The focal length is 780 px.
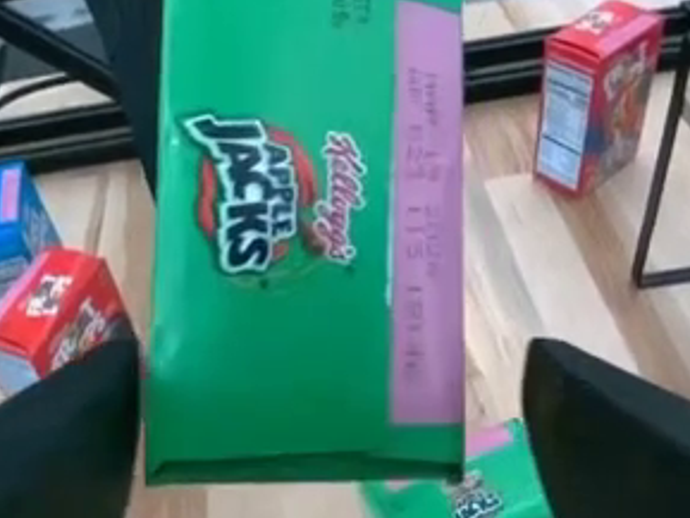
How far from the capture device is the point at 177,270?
3.66 inches

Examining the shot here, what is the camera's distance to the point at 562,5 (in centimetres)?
81.6

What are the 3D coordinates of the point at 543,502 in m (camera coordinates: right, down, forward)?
(0.073, 0.091, 0.300)

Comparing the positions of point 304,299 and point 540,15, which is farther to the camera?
point 540,15

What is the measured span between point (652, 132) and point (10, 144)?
0.57 meters

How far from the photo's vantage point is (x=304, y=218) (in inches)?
3.76

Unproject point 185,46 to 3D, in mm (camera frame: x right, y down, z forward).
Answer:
(-20, -27, 96)

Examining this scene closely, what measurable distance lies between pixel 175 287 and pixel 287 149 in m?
0.02

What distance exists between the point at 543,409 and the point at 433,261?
0.080 ft

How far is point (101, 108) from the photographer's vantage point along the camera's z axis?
0.71m

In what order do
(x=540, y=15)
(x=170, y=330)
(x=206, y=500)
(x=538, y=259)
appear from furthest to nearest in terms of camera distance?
(x=540, y=15) → (x=538, y=259) → (x=206, y=500) → (x=170, y=330)

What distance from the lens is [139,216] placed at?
0.63 m

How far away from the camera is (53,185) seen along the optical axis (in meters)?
0.68

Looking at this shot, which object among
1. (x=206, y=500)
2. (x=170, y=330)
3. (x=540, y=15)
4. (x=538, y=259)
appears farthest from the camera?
(x=540, y=15)

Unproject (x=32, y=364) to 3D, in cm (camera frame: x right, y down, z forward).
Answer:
(-15.9, 5.3, 37.8)

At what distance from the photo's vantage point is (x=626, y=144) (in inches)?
23.78

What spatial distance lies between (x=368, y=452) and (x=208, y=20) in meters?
0.06

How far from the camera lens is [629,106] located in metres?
0.58

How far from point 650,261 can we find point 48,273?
0.39m

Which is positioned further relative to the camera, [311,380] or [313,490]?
[313,490]

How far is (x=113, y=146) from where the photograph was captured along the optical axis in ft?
2.25

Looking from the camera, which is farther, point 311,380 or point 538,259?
point 538,259
